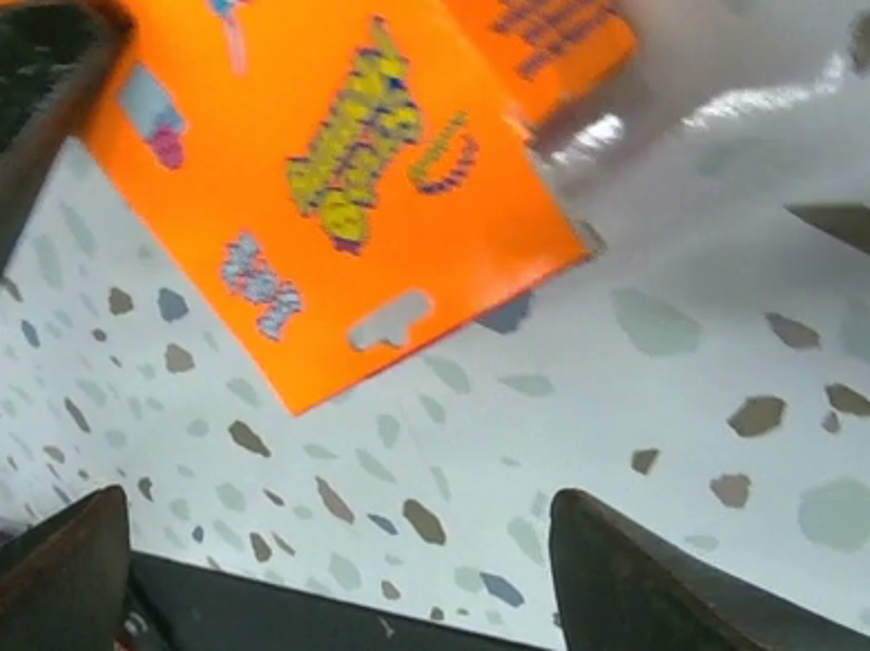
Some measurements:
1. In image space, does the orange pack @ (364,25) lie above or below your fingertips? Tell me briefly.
The orange pack @ (364,25) appears above the fingertips in the shot.
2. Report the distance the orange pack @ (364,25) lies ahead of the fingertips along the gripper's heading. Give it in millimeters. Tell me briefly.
51 millimetres.
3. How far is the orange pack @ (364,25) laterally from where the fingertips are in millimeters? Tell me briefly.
4 millimetres to the right, approximately.
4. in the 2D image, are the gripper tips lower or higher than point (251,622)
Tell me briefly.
The gripper tips are higher in the 2D image.
